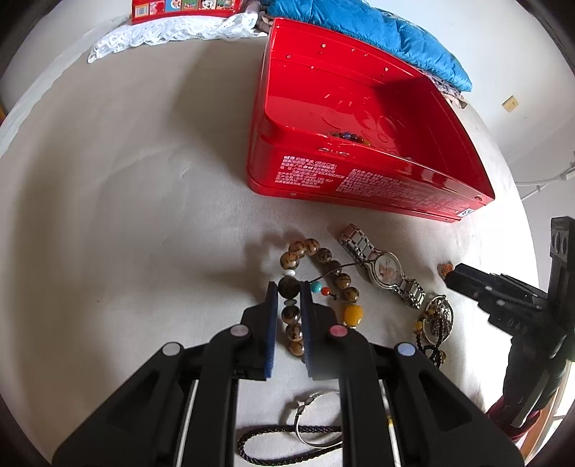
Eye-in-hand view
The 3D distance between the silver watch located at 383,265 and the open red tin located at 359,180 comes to 70 millimetres.
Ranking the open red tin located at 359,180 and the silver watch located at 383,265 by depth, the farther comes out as the silver watch.
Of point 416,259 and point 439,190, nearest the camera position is point 439,190.
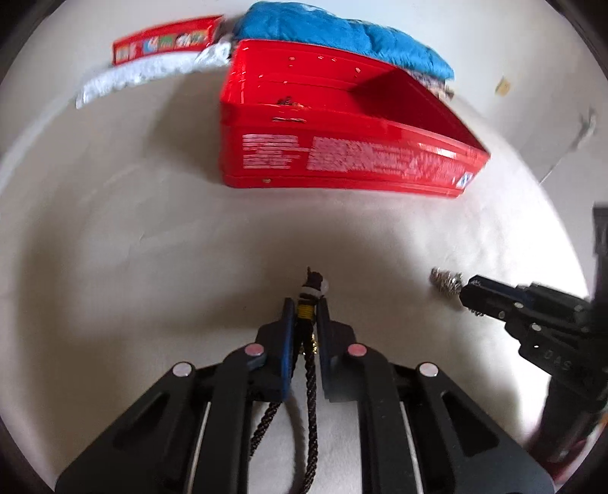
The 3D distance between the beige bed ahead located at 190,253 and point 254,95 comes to 230 millimetres.
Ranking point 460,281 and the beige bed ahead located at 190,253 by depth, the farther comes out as point 460,281.
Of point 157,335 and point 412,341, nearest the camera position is point 157,335.
